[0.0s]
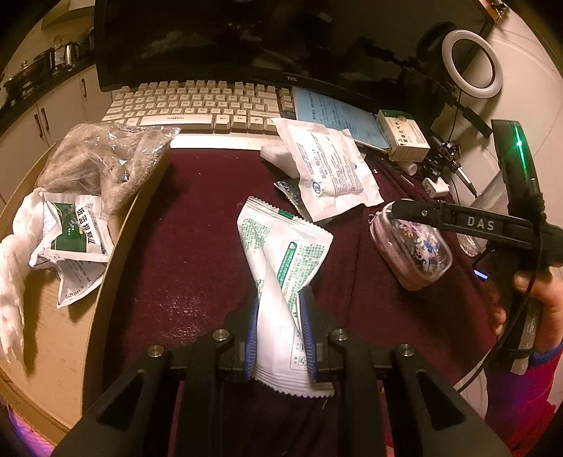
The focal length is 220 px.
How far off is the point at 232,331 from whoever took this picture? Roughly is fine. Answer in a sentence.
In this image, the depth of the point at 232,331 is roughly 3 inches.
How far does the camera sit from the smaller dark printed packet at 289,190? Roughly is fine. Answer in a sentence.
Measured from the camera, the smaller dark printed packet at 289,190 is 9 inches away.
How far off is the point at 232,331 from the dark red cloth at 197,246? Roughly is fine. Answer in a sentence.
The direct distance between the dark red cloth at 197,246 and the point at 232,331 works out to 4 inches.
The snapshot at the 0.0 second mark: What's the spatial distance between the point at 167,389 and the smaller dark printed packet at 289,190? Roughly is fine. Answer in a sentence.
The distance separating the point at 167,389 and the smaller dark printed packet at 289,190 is roughly 8 inches.
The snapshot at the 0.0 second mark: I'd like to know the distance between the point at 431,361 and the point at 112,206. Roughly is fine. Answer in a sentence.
The segment joining the point at 431,361 and the point at 112,206 has a length of 13 inches.
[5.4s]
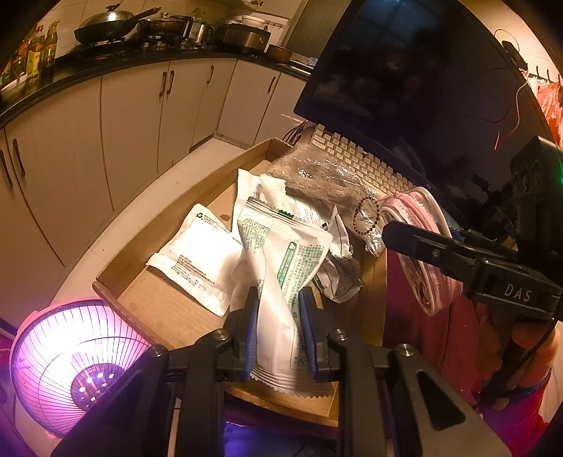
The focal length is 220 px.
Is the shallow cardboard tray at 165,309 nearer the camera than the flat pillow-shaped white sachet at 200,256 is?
yes
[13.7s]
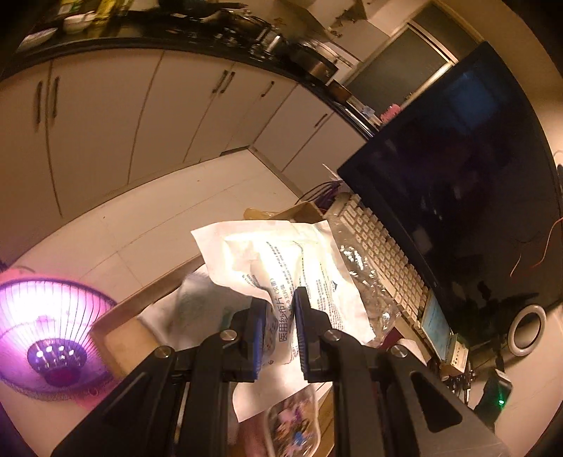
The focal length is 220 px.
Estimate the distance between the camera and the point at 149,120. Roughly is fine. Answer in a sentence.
The estimated depth of the point at 149,120 from the camera is 26 inches.
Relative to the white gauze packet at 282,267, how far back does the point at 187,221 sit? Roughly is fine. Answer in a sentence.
Subtracting the depth of the white gauze packet at 282,267 from that of the point at 187,221 gives 36 inches.
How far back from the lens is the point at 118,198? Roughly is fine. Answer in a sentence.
Measured from the camera, the point at 118,198 is 33 inches away.
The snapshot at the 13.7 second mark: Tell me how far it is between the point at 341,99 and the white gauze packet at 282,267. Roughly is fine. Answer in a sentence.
Going straight from the point at 341,99 to the white gauze packet at 282,267 covers 72 inches.
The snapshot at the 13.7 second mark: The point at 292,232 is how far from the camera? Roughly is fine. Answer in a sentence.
The camera sees the point at 292,232 at a depth of 6 inches.
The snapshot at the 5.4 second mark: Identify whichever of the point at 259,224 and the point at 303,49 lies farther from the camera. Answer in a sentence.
Between the point at 303,49 and the point at 259,224, the one that lies farther from the camera is the point at 303,49.
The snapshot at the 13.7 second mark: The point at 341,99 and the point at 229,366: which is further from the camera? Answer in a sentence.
Between the point at 341,99 and the point at 229,366, the object deeper in the scene is the point at 341,99.
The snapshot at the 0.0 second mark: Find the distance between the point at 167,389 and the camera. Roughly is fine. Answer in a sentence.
The distance between the lens and the point at 167,389 is 2 inches.
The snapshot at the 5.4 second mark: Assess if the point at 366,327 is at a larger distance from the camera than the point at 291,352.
yes
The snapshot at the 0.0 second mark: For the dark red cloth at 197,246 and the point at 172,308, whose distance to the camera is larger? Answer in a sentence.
Depth comparison of the dark red cloth at 197,246 and the point at 172,308: the farther is the dark red cloth at 197,246.
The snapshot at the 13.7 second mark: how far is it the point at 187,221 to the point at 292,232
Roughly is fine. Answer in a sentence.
The point at 292,232 lies at a distance from the point at 187,221 of about 41 inches.
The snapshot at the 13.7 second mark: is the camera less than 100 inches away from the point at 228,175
yes
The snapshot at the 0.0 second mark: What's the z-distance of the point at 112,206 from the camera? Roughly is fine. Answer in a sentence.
The range from the camera to the point at 112,206 is 5 inches.
